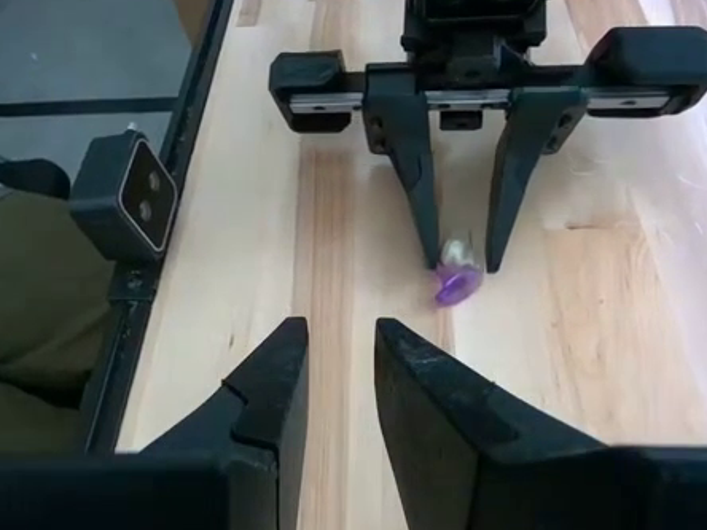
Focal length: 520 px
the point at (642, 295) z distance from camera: 23cm
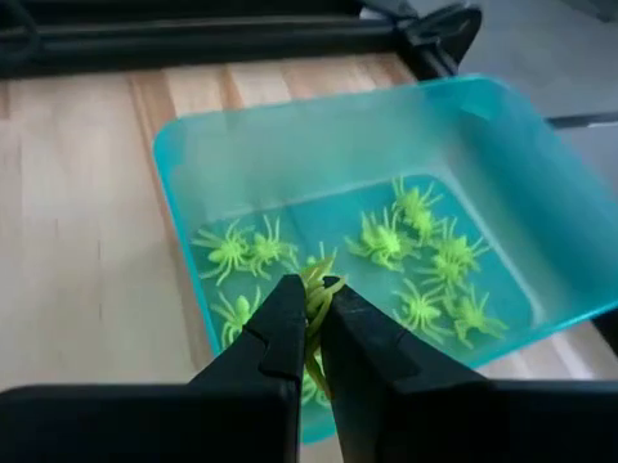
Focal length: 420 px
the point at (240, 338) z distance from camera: 7cm
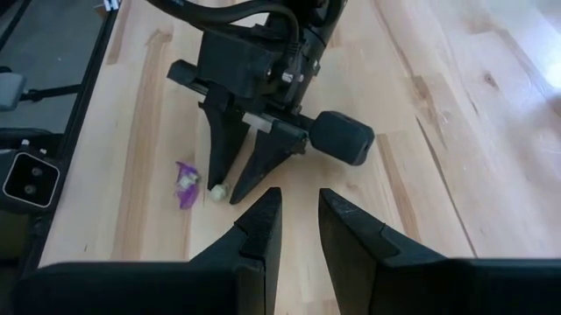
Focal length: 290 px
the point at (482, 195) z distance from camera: 23cm
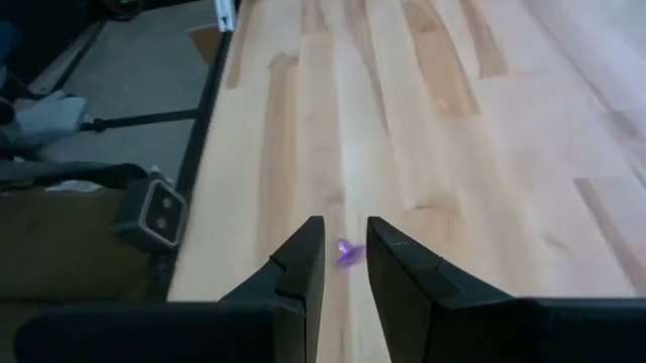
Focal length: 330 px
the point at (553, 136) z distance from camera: 27cm
